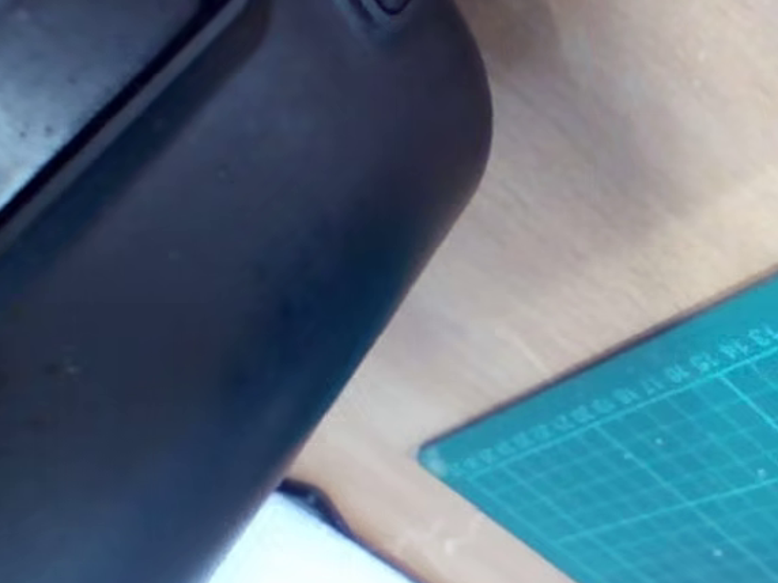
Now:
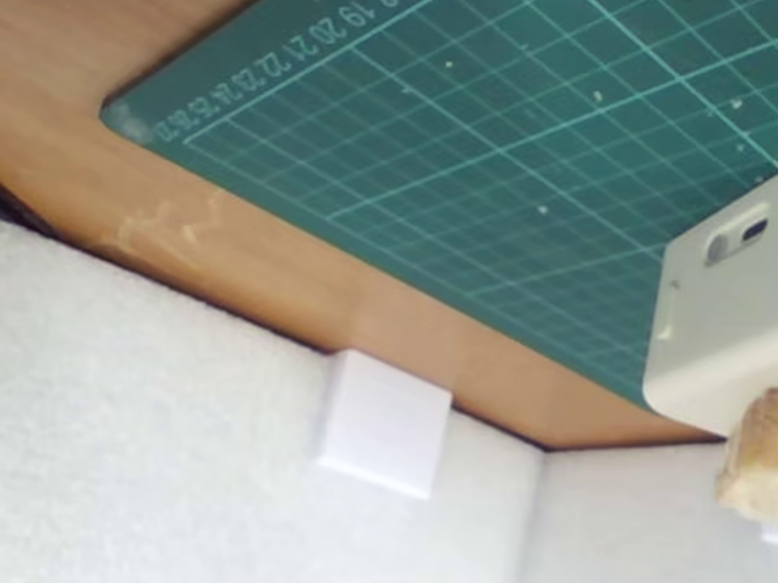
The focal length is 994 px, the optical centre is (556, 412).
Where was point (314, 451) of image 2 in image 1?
out of view
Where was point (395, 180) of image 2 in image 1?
[609, 518]
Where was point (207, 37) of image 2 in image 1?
[503, 411]
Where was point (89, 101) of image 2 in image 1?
[412, 445]
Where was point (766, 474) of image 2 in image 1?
out of view
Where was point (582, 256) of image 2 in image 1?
out of view
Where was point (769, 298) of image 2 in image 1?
out of view
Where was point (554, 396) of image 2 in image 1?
out of view
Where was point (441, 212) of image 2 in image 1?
[640, 547]
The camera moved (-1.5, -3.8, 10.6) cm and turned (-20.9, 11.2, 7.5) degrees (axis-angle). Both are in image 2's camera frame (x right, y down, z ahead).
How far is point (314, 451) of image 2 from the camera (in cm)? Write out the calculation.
Same point in image 1: out of view, so can't triangulate
Depth by eye ≈ 56.5 cm
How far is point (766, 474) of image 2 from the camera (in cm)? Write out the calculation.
Same point in image 1: out of view, so can't triangulate
Depth by eye ≈ 31.0 cm
